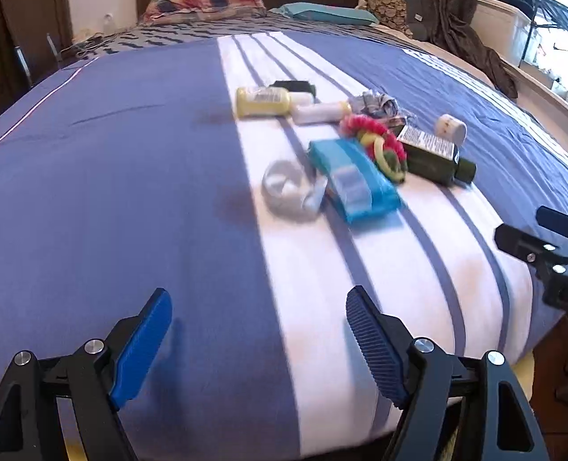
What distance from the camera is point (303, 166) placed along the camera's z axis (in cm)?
21.3

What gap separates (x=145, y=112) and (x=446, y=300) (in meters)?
0.35

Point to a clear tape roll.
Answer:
(290,191)

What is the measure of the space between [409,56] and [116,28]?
1.80 meters

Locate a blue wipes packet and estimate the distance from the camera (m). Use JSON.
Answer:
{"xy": [355, 180], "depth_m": 0.174}

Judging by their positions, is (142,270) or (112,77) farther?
(112,77)

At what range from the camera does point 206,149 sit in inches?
8.78

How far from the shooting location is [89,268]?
0.14 meters

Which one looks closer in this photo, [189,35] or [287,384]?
[287,384]

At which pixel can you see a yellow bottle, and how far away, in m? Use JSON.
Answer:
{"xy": [263, 102], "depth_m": 0.256}

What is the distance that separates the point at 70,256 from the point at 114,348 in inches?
4.54

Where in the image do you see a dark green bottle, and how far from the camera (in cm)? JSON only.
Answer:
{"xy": [435, 153], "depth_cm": 19.4}

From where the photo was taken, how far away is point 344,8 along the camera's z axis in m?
1.19

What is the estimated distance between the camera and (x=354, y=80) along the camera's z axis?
0.38m

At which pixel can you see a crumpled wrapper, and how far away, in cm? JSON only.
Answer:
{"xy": [375, 104], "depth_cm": 28.2}

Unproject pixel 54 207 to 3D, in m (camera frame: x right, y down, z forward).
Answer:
(-0.188, -0.017, 0.168)

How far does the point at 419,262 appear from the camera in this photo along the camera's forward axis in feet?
0.50

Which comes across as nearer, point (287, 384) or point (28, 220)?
point (287, 384)

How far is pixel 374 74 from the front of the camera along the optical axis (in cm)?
42.6

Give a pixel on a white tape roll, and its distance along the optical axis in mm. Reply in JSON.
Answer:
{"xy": [451, 127], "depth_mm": 234}

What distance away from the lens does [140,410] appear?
98mm

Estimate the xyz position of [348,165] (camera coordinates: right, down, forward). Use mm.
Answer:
(45, -44, 181)

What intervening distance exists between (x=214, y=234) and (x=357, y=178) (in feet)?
0.32
